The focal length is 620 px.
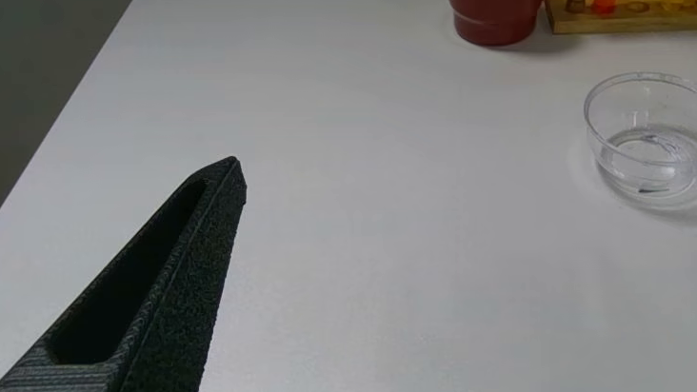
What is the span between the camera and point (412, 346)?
0.316 meters

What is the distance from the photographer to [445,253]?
0.355 metres

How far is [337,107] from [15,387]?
1.302 feet

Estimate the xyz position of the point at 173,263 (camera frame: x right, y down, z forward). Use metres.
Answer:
(-0.025, 0.010, 0.095)

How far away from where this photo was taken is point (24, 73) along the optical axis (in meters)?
0.884

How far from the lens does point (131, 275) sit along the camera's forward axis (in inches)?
3.70

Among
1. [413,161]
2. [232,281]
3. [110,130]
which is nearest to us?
[232,281]

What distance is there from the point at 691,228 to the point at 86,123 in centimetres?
43.2

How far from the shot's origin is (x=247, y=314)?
34.7 centimetres

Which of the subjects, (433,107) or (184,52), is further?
(184,52)

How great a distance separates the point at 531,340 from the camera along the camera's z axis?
0.307 metres

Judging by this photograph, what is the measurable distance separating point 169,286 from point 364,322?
24.9 centimetres

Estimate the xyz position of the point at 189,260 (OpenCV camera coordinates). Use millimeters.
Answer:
(-24, 10, 99)

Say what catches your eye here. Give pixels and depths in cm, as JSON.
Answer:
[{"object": "container", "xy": [657, 132], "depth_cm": 39.2}]

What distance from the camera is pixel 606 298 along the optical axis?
31.6cm

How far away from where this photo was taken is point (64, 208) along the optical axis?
16.87 inches

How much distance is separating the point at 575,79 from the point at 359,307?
0.807 ft

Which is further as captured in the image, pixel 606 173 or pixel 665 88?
pixel 665 88
